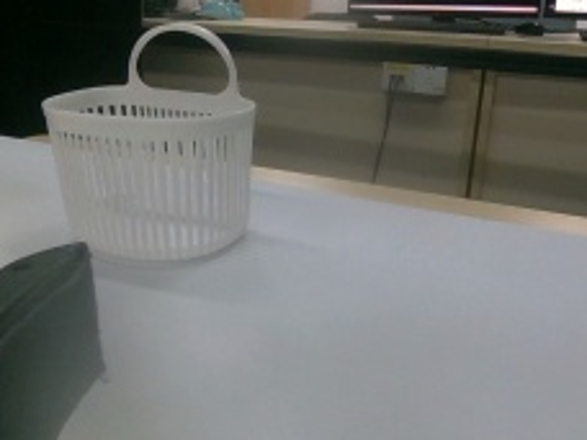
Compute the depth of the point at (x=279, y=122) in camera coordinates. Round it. I'd say 169 centimeters.
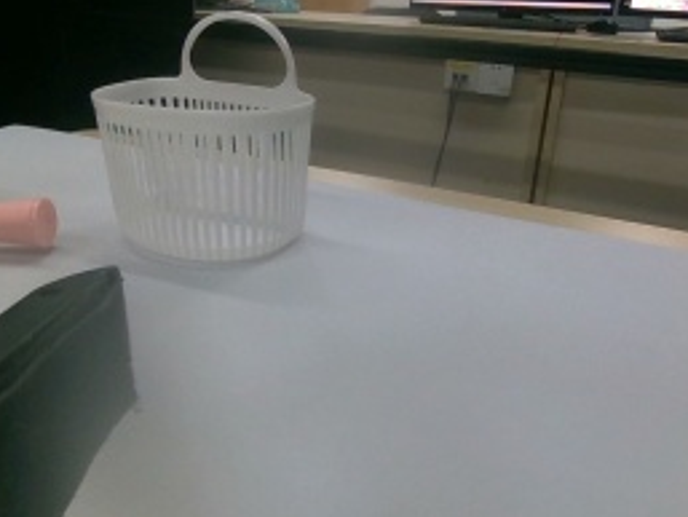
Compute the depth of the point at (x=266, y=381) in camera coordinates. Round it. I'd say 26 centimeters.
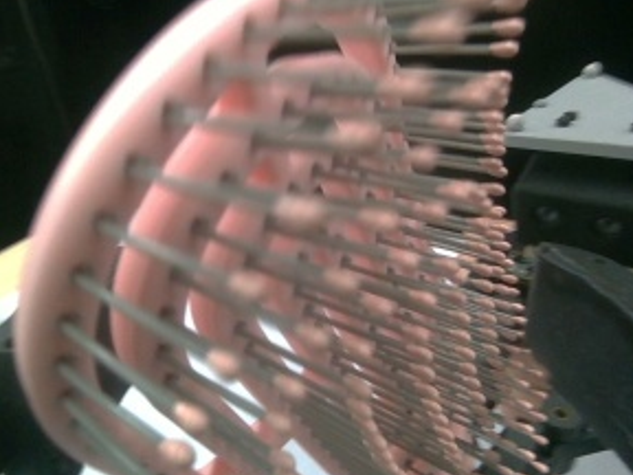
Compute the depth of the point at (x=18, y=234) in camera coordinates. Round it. I'd say 130 centimeters.
